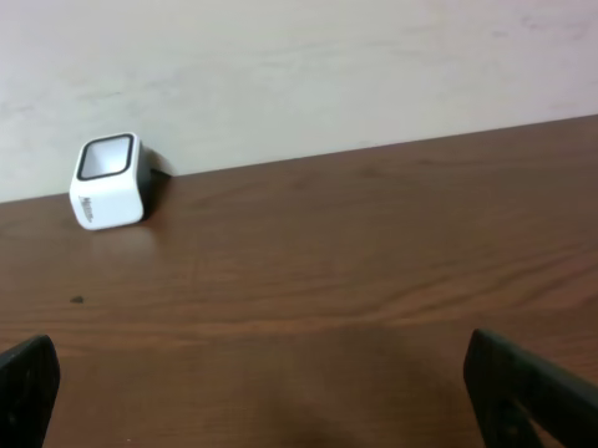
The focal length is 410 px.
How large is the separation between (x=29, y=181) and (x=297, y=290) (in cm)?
51.5

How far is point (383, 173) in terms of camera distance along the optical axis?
53.0cm

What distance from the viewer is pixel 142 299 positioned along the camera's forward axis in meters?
0.37

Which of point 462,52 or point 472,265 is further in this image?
point 462,52

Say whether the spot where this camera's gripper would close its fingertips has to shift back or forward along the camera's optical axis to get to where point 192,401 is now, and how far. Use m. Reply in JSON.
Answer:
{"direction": "forward", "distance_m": 0.181}

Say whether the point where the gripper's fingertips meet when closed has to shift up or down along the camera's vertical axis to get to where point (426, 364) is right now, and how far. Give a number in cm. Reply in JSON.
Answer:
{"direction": "down", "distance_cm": 6.1}

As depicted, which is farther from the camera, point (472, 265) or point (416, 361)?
point (472, 265)

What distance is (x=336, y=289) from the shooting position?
1.171ft

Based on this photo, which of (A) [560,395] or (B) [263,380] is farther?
(B) [263,380]

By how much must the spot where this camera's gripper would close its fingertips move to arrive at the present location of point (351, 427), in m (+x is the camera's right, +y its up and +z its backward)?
(0.042, -0.090, -0.156)

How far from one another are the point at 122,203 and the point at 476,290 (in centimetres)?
39.5

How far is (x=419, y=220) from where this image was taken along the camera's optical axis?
16.93 inches

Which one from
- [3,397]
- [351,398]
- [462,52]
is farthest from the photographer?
[462,52]

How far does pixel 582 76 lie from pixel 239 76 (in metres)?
0.46

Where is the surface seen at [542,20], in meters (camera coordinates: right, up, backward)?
(0.300, 0.253, -0.532)

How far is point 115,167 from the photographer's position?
49.4 cm

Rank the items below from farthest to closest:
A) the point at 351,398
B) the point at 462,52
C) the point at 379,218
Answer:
the point at 462,52, the point at 379,218, the point at 351,398

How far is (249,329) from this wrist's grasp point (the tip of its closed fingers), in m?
0.24

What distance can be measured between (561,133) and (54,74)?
2.249ft

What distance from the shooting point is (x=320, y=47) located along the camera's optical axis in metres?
0.53

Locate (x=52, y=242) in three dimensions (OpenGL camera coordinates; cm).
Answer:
(-31.8, -2.3, -49.0)

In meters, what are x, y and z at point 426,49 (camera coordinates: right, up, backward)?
(0.164, 0.227, -0.541)

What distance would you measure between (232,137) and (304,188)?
0.484 ft

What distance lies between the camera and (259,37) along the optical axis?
1.705 feet

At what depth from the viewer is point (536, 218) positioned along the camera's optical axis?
0.41 metres

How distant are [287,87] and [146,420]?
0.44m

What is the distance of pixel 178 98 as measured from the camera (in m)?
0.55
